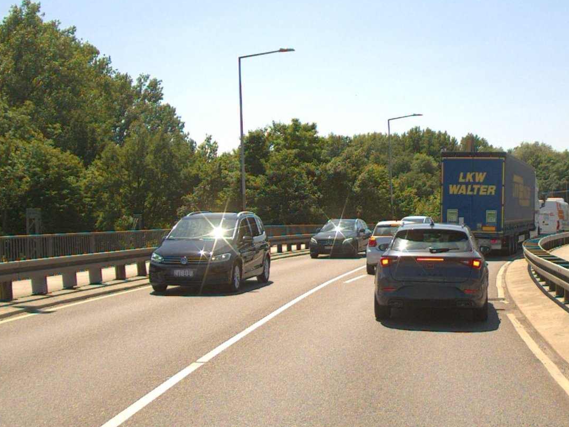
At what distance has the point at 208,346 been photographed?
1058 cm

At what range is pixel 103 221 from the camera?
232 ft

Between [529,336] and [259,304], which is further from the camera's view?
[259,304]

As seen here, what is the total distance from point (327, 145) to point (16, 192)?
917 inches

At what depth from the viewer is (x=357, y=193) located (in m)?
62.9

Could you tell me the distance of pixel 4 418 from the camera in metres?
6.91

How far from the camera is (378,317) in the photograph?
41.9ft

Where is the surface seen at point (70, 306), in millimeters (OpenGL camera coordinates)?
(-3754, -1557, -15320)

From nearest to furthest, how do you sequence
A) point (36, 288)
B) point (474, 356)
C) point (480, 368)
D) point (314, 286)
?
1. point (480, 368)
2. point (474, 356)
3. point (36, 288)
4. point (314, 286)

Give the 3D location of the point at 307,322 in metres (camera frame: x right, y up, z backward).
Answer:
(0.35, -1.57, -12.92)

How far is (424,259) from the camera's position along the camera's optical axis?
11864mm

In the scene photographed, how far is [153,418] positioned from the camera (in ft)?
22.1

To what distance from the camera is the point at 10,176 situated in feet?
205

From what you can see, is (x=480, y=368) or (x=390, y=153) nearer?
(x=480, y=368)

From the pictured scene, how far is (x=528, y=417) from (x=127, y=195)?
215 feet

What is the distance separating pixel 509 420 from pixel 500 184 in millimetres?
27238

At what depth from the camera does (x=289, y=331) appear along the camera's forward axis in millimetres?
11822

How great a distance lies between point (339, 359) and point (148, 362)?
2.07 meters

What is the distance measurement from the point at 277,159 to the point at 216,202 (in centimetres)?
808

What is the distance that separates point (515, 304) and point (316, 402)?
27.5 ft

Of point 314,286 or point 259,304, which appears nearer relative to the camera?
point 259,304

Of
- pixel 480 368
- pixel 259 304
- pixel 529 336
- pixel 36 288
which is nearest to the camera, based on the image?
pixel 480 368

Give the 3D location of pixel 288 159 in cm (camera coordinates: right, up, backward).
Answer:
(27, 368, -6143)
